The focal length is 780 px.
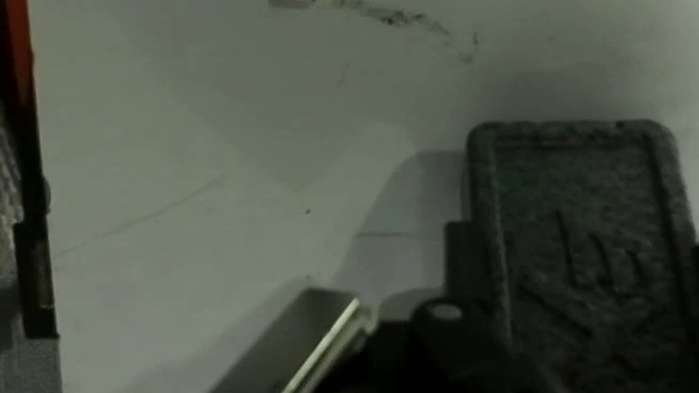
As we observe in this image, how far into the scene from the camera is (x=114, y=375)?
0.725 feet

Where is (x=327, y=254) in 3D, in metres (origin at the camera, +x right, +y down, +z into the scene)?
(-0.005, 0.015, 0.210)

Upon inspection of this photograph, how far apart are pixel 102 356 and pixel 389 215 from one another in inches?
3.38

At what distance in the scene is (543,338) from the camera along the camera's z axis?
14.3cm

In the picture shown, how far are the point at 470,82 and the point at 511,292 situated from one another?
7.1 centimetres

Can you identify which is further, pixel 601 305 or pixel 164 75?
pixel 164 75

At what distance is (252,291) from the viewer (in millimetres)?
214

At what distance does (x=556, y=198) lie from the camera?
16.4 centimetres

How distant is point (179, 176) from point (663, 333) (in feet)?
0.428

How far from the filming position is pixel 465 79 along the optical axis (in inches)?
7.95

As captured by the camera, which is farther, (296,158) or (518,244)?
(296,158)

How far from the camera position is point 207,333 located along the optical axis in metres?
0.216

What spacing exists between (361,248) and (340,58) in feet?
0.165

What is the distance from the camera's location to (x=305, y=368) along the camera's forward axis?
0.110 meters

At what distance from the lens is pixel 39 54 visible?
8.65 inches

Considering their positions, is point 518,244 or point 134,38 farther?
point 134,38

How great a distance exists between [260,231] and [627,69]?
0.105 meters

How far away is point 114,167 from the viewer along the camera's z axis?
0.218 meters

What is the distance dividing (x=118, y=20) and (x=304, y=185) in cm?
6.5

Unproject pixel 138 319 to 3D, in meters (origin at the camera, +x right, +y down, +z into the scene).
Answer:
(-0.055, 0.033, 0.219)

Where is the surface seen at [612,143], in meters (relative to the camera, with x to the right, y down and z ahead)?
(0.060, -0.012, 0.172)
